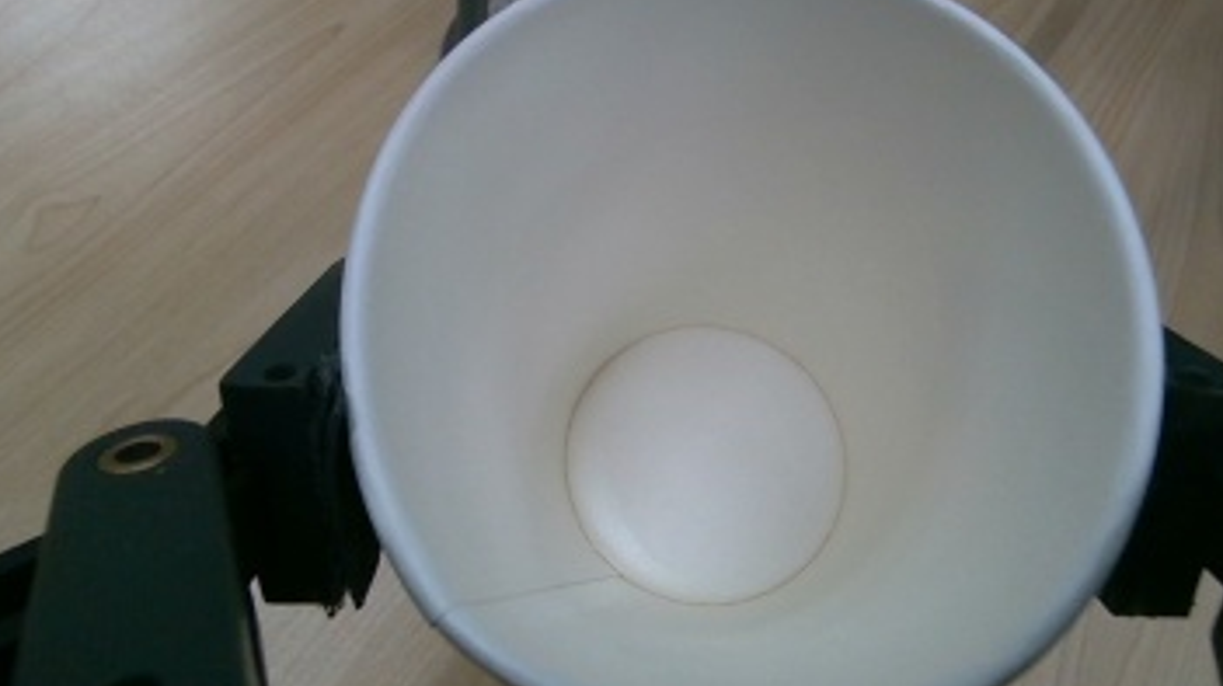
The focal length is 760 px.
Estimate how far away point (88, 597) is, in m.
0.05
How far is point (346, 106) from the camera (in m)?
0.23
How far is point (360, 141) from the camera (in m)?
0.23
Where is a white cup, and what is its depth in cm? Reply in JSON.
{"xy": [754, 325], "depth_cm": 13.4}
